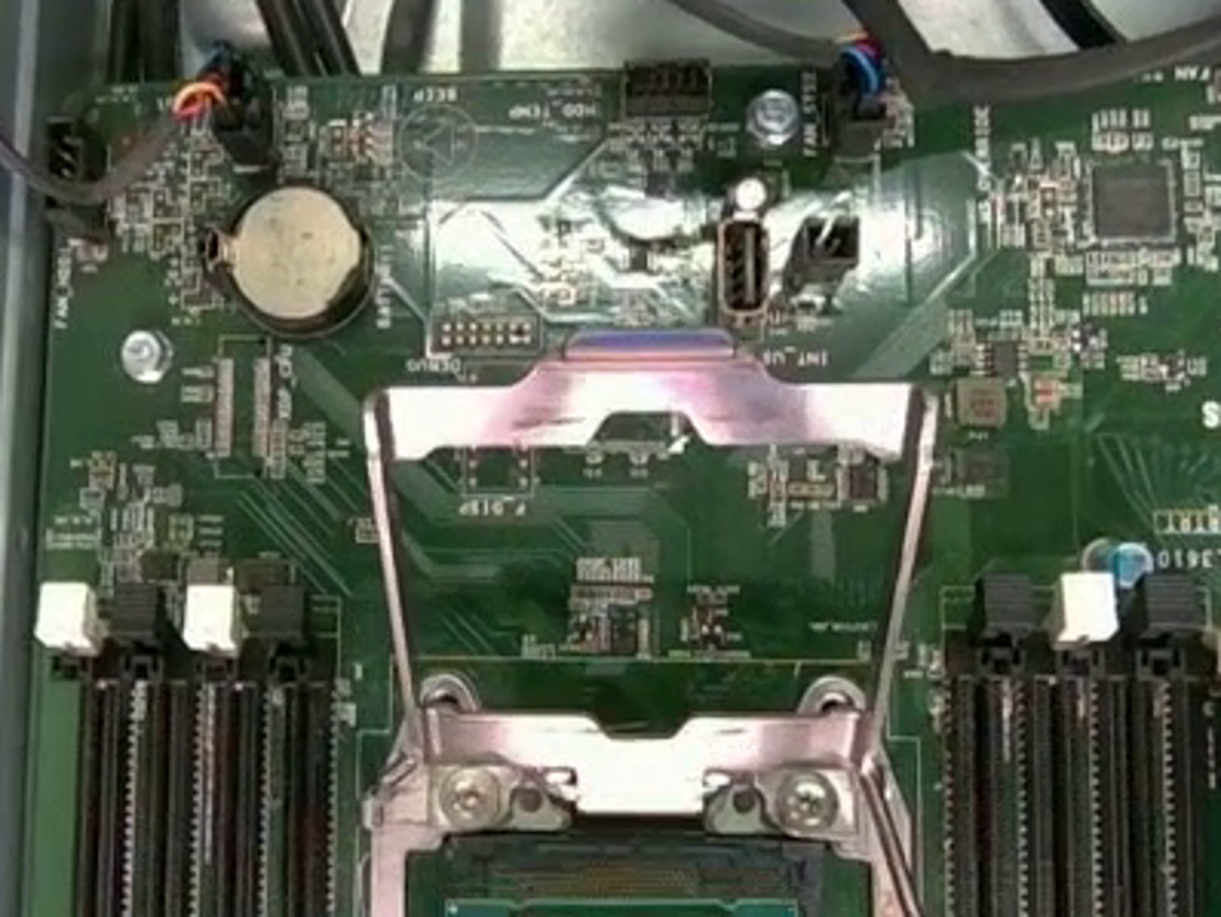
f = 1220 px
Tell me how wide the chip at pixel (1127, 188) is.
1.1 centimeters
Checking: how far is the chip at pixel (1127, 188) from my camera right now?
17.6 centimeters
